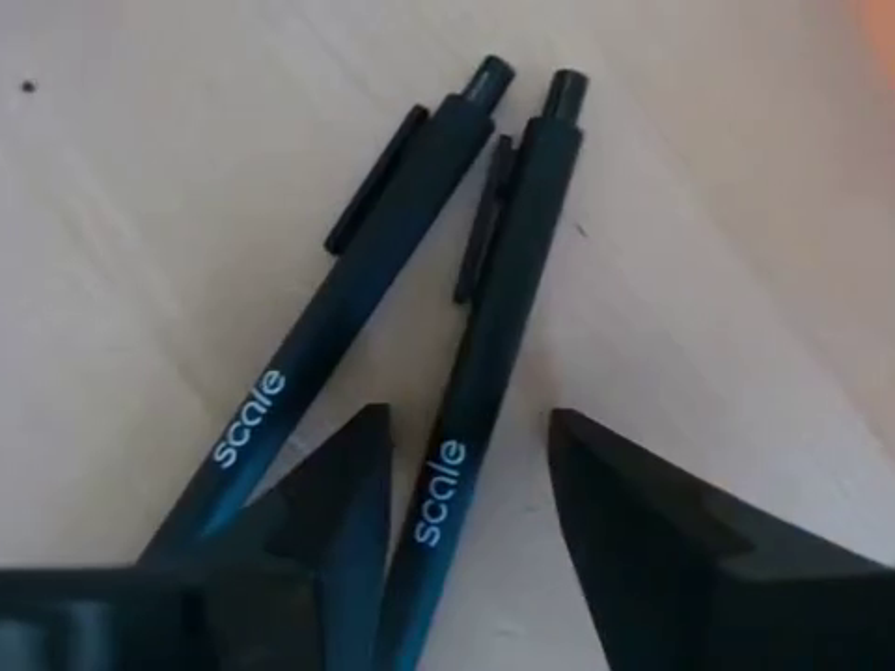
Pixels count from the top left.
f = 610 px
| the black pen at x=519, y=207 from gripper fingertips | 4.2 cm |
